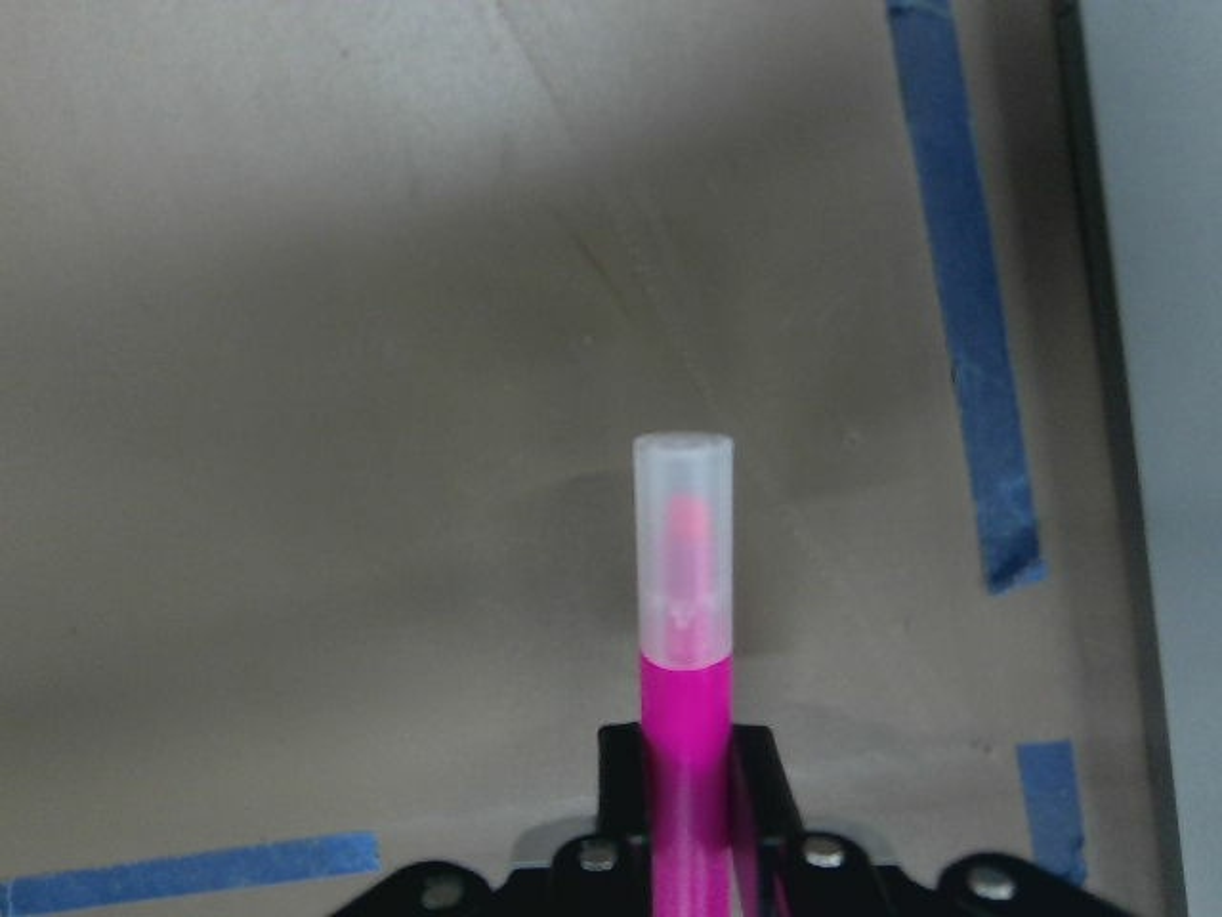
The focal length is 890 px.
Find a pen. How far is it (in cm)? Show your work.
Location: (684, 469)
Opposite edges: (640, 675), (730, 675)
Apparent span = 730 - 640 = 90 px
Physical span: about 1.5 cm
Depth = focal length * physical span / apparent span = 890 * 1.5 / 90 = 14.8 cm
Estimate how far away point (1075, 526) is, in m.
0.159
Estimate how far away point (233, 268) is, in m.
0.169
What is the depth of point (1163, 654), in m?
0.153
